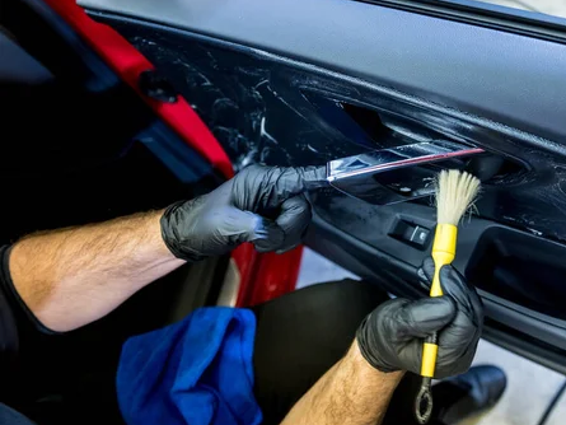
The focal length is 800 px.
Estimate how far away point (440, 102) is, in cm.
67.0
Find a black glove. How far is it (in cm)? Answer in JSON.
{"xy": [243, 213], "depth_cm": 85.0}
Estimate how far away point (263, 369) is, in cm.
97.4
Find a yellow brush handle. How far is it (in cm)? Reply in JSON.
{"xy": [435, 289], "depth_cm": 77.3}
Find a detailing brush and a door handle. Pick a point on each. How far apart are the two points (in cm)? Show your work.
Detailing brush: pixel (444, 255), depth ~ 76.0 cm
Door handle: pixel (393, 171), depth ~ 77.5 cm
Offset in the image plane ~ 9.3 cm
Depth offset = 77.5 - 76.0 = 1.5 cm
Total distance = sqrt(offset in the image plane**2 + depth offset**2) = sqrt(9.3**2 + 1.5**2) = 9.4 cm
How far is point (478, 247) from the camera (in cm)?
92.2
